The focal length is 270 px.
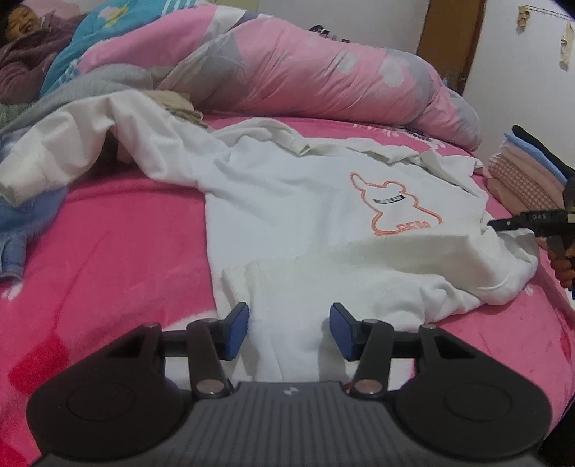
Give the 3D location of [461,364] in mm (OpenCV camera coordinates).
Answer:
(50, 34, 60)

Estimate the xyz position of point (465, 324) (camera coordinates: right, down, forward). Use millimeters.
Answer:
(157, 71, 193)

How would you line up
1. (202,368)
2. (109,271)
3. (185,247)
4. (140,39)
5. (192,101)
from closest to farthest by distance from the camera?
(202,368) → (109,271) → (185,247) → (140,39) → (192,101)

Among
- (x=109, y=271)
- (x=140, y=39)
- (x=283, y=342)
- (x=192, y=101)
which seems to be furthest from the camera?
(x=192, y=101)

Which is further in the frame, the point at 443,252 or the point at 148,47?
the point at 148,47

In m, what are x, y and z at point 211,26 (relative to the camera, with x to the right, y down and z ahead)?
(-0.167, -0.465, 0.408)

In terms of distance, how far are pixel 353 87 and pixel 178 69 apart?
42.7cm

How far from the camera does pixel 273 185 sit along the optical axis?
295mm

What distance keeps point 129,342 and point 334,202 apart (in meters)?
0.256

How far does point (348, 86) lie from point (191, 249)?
60.0cm

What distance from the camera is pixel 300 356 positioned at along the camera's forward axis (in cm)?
13.2

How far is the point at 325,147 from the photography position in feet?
1.397

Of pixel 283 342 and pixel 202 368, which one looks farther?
pixel 283 342

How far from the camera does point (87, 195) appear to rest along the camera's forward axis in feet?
0.794

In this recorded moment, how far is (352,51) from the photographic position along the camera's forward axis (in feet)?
1.882

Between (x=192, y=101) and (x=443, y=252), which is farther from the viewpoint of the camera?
(x=192, y=101)

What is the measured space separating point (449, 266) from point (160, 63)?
0.601 m

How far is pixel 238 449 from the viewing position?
0.039 m

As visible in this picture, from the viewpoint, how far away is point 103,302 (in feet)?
0.499

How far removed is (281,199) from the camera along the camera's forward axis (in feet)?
0.947

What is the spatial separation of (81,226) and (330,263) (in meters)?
0.235

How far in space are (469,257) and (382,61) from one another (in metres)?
0.701

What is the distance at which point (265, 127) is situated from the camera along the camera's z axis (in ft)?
1.351
